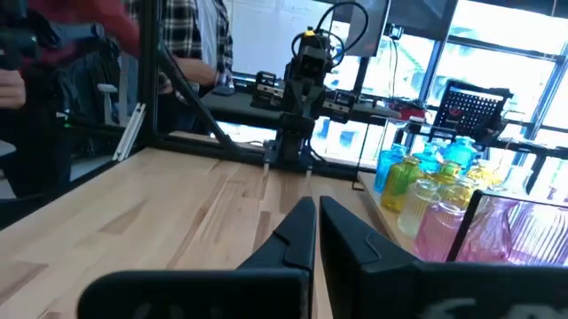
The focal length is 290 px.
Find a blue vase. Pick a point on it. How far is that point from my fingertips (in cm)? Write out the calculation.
Where the fingertips would meet: at (317, 208), depth ≈ 10.9 cm
Blue vase: at (391, 158), depth ≈ 54.5 cm
Ahead = object depth - fingertip depth = 54.5 - 10.9 = 43.6 cm
Right of the fingertips ≈ 18.4 cm
Down from the fingertips ≈ -2.1 cm
Straight-line distance = √(ahead² + right² + down²) = √(43.6² + 18.4² + (-2.1)²) = 47.4 cm
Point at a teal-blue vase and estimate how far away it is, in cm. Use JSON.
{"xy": [429, 165], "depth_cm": 51.9}
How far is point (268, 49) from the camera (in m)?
2.809
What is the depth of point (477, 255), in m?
0.356
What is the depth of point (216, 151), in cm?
73.5
